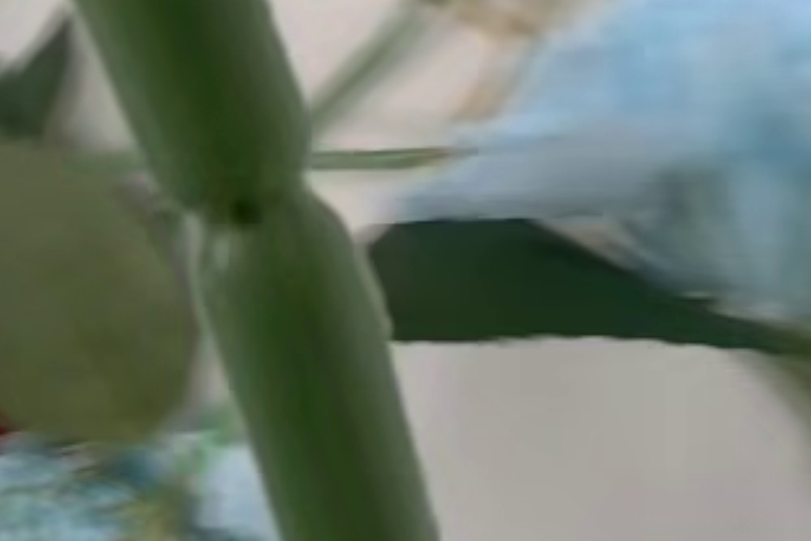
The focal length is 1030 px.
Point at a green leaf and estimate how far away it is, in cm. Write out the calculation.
Position in the image: (61, 305)
Endpoints: (72, 154), (72, 438)
Size in the image = 438 − 154 = 284 px
Real size ≈ 9.0 cm
Depth = focal length × real size / size in the image = 1030 × 9.0 / 284 = 32.6 cm
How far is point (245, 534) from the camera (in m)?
0.326
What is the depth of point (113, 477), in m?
0.318
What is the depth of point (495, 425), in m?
0.276
